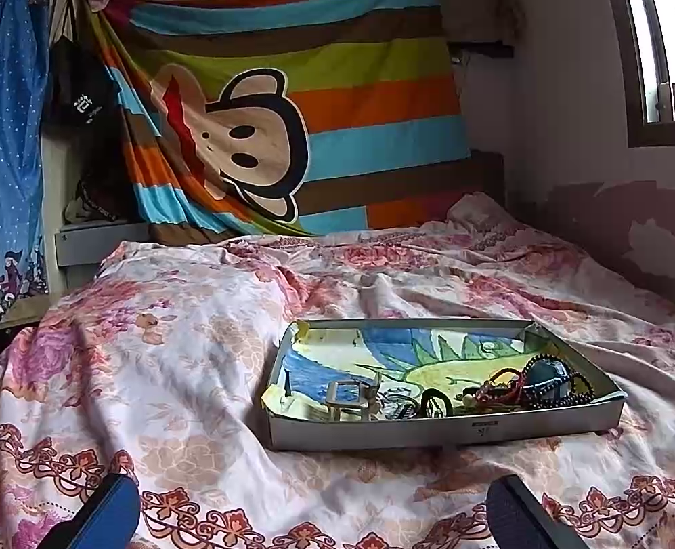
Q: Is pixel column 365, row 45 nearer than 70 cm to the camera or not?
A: no
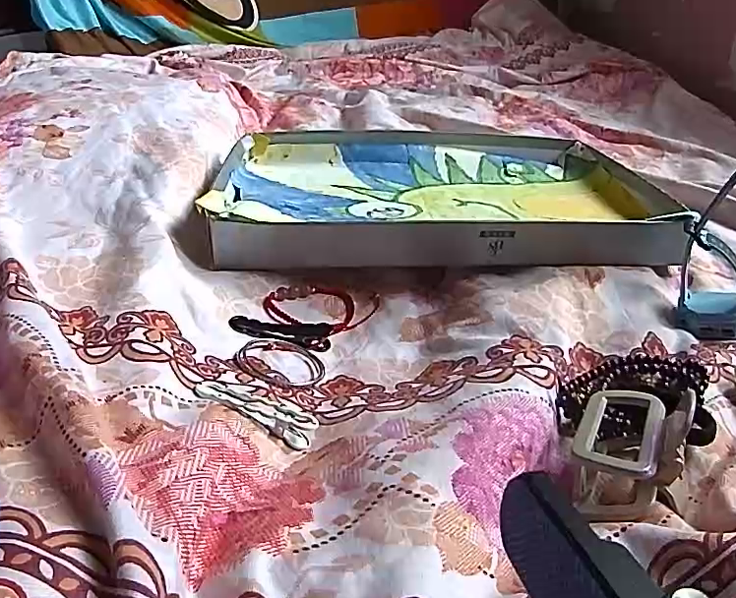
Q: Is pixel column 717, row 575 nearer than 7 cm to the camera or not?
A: no
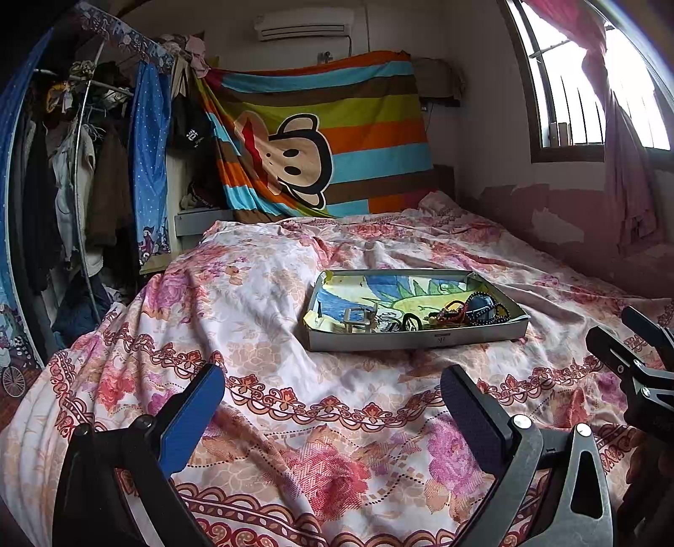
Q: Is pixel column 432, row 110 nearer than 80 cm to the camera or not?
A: no
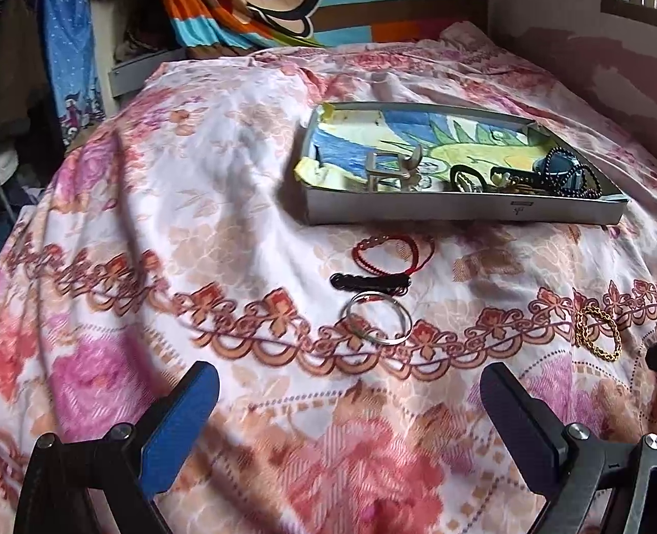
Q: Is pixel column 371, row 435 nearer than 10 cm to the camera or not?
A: no
